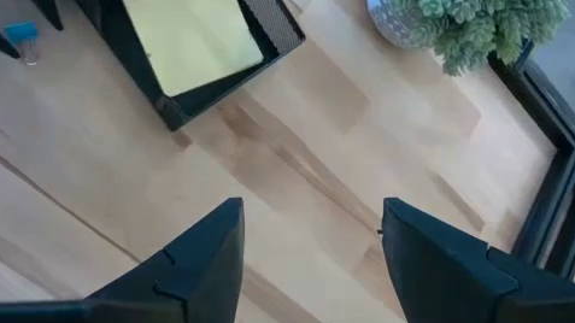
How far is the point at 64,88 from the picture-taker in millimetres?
254

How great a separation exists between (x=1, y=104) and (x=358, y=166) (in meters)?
0.264

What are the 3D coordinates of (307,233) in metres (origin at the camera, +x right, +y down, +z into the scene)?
(0.017, 0.058, 0.320)

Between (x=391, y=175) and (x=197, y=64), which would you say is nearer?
(x=197, y=64)

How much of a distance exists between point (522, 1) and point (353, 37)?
0.132 metres

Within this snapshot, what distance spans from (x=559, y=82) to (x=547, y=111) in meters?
1.813

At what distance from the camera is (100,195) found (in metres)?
0.259

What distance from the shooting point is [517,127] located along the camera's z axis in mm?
434

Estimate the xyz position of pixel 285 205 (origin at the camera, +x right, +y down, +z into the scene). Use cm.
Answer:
(-0.2, 3.5, 31.3)

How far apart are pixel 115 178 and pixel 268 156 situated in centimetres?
11.2

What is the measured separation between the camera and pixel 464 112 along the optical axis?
0.401 m

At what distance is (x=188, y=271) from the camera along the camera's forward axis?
2.57 inches

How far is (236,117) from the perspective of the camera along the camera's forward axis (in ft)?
0.986

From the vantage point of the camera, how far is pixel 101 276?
0.257m

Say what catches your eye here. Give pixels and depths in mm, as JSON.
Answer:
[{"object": "clip", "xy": [22, 35], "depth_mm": 245}, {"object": "organizer", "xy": [262, 5], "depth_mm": 300}]

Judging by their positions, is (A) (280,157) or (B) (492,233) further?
(B) (492,233)

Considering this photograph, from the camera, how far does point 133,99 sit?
271 mm

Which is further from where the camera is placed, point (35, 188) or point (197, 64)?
point (197, 64)
